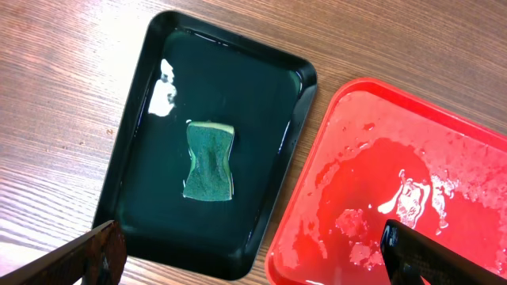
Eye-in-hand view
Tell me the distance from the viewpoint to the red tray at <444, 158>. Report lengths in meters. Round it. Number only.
0.35
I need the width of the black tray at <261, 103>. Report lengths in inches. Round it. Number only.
8
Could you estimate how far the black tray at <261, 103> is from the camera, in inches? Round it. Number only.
12
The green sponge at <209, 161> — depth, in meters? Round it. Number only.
0.29
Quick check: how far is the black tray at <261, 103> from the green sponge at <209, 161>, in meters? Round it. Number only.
0.09
